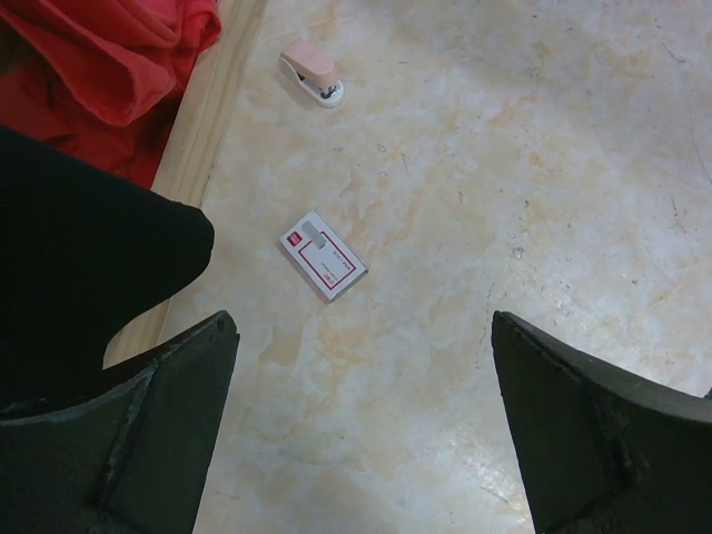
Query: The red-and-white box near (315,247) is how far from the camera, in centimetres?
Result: 34.8 cm.
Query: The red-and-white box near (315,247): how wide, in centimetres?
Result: 3.8 cm.
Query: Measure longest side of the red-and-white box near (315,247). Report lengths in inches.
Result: 2.7 in.
